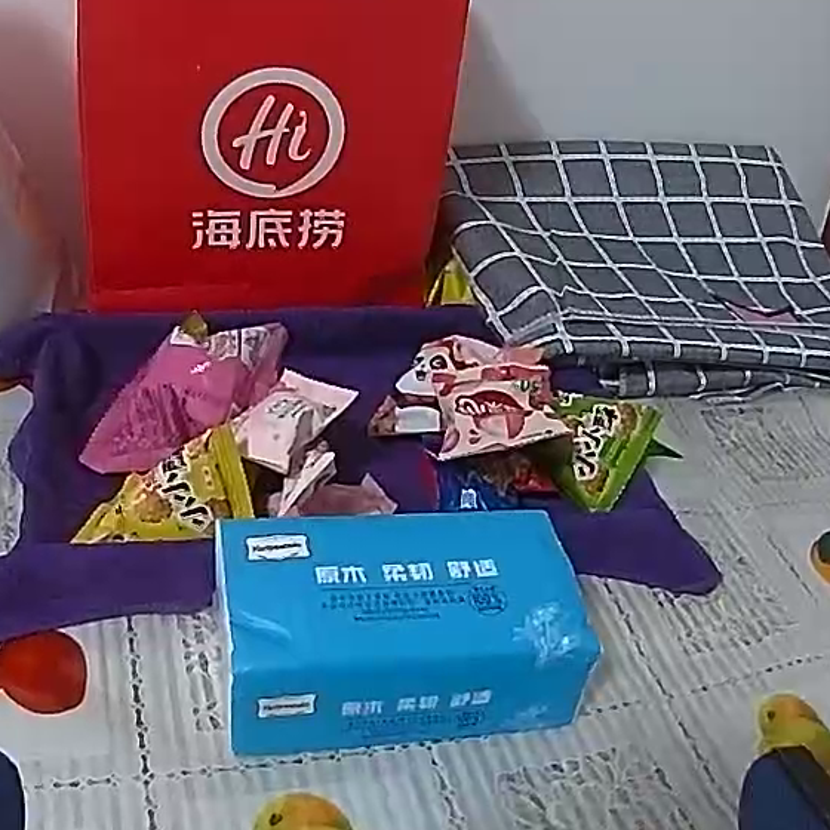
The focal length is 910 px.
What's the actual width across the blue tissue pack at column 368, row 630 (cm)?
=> The blue tissue pack at column 368, row 630: about 9.9 centimeters.
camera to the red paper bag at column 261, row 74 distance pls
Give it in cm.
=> The red paper bag at column 261, row 74 sits about 47.3 centimeters away.
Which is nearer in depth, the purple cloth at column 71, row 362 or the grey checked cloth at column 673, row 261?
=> The purple cloth is nearer the lens.
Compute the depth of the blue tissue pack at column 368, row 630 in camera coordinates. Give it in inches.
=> The blue tissue pack at column 368, row 630 sits about 14.0 inches away.
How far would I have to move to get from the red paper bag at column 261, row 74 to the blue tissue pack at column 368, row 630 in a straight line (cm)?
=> Estimated: 32.1 centimeters.
